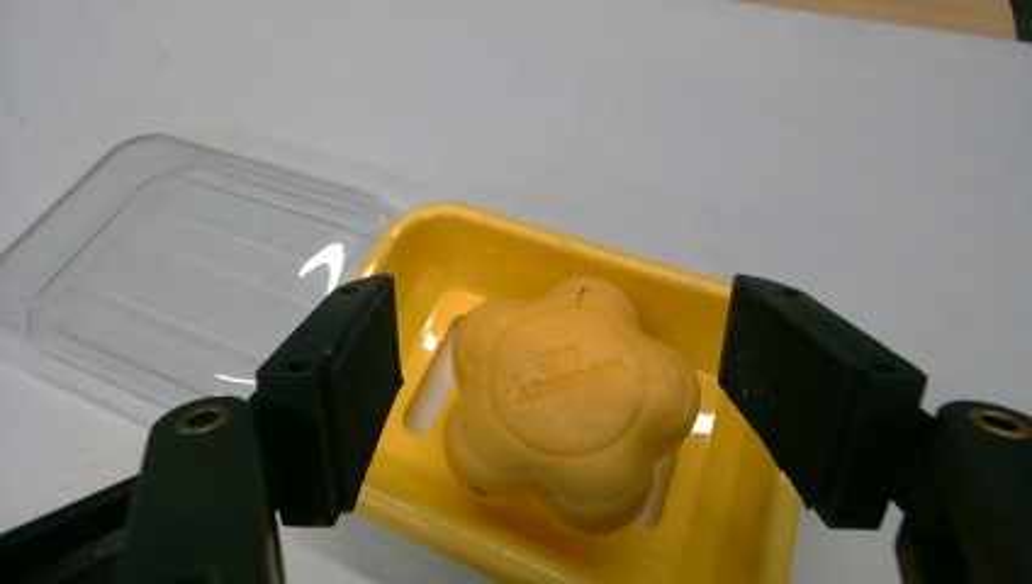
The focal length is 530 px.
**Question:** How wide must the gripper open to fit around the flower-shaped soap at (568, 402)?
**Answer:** 61 millimetres.

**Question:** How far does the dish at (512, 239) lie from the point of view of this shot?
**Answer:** 163 millimetres.

